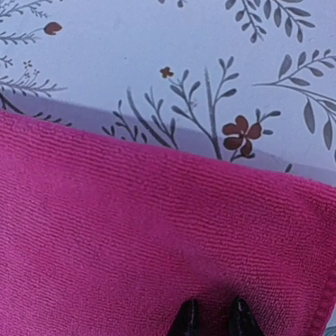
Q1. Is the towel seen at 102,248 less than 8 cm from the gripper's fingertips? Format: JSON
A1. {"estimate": true}

